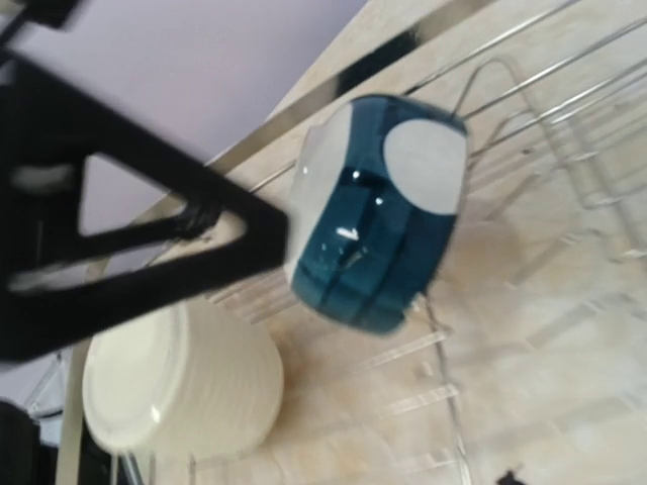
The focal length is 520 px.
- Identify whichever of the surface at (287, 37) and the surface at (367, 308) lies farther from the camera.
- It's the surface at (287, 37).
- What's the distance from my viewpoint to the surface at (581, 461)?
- It's 8.3 in away.
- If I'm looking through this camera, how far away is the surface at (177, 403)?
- It's 9.5 in away.
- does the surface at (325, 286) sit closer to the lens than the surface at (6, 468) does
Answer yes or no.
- yes
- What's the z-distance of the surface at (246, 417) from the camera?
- Its depth is about 10.9 in.
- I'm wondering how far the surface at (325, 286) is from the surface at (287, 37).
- Roughly 14.4 in.
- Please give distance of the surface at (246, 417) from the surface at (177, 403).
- About 2.0 in.
